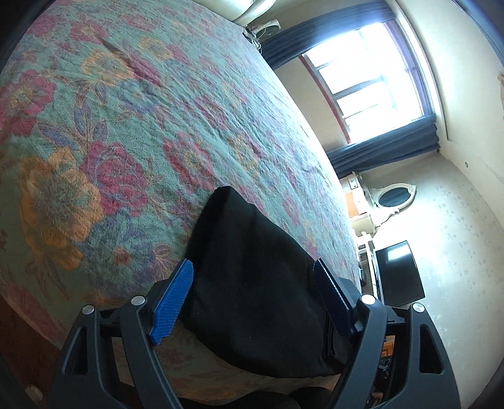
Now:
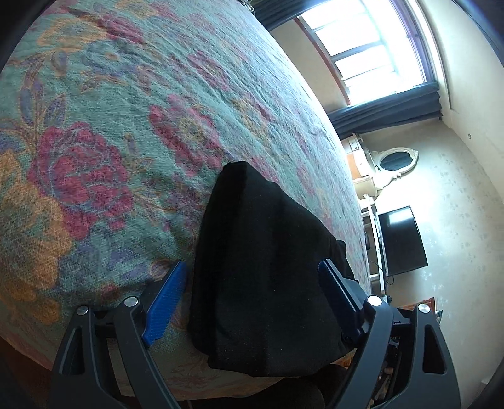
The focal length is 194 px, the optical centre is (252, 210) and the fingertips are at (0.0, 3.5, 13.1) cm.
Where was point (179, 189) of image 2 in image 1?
[179, 200]
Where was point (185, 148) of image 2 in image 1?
[187, 173]
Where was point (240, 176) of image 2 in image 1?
[223, 197]
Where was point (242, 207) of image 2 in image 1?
[221, 218]
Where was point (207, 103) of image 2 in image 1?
[207, 140]
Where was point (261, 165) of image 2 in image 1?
[247, 193]
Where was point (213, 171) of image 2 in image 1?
[206, 192]
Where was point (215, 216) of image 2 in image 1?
[206, 223]
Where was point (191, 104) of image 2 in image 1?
[194, 140]
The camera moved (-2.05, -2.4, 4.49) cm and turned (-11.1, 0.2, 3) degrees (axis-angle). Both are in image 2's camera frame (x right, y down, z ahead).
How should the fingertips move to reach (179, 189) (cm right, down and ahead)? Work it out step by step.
In image 1: (179, 200)
Lens distortion: small
Without the rotation = (179, 200) rotated by (11.1, -0.2, -3) degrees = (175, 165)
Shift in y = 165 - 189 = -24 px
Pixels from centre = 165 - 210 = -45 px
Depth = (focal length * move down - pixels from centre * move ahead) / shift = (194 * (-2.4) - (-45) * 4.49) / (-24) = (-465.6 - (-202.05)) / (-24) = -263.55 / (-24) = 11.0 cm
Right of the camera ~ -4.4 cm
Down from the camera ~ -1.3 cm
Offset = (right, down, depth) - fingertips = (-4.4, -1.3, 11.0) - (0.0, 3.5, 13.1) = (-4.4, -4.8, -2.1) cm
Would closing now pinch that exact spot? no
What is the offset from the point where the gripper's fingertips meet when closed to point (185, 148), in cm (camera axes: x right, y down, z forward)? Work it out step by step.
In image 1: (187, 173)
Lens distortion: too large to triangulate
Depth ~ 13.0 cm
Right of the camera ~ -4.9 cm
Down from the camera ~ -4.5 cm
Offset = (right, down, depth) - fingertips = (-4.9, -4.5, 13.0) - (0.0, 3.5, 13.1) = (-4.9, -8.0, -0.1) cm
Would closing now pinch that exact spot? no
